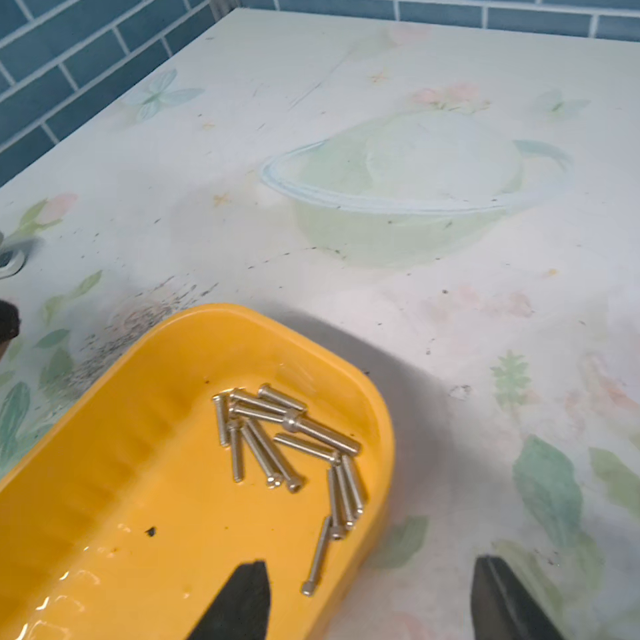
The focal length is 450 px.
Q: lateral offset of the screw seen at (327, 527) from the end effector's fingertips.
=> 1.8 centimeters to the left
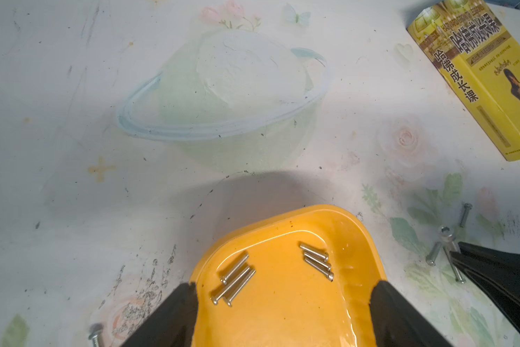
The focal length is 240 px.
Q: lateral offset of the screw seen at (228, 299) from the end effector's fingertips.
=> 5.2 centimeters to the left
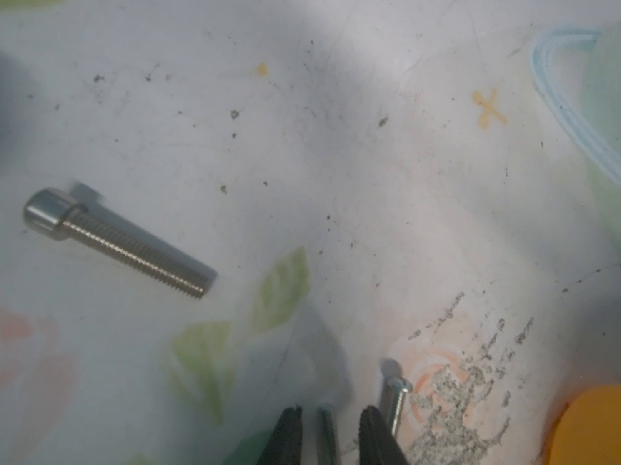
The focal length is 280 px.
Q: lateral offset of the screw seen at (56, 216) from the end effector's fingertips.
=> 7.2 centimeters to the left
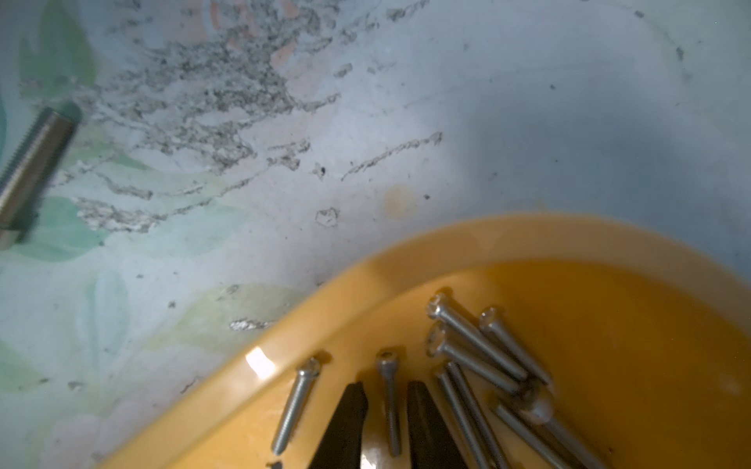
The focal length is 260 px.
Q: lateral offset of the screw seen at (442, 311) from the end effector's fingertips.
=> 2.1 centimeters to the right
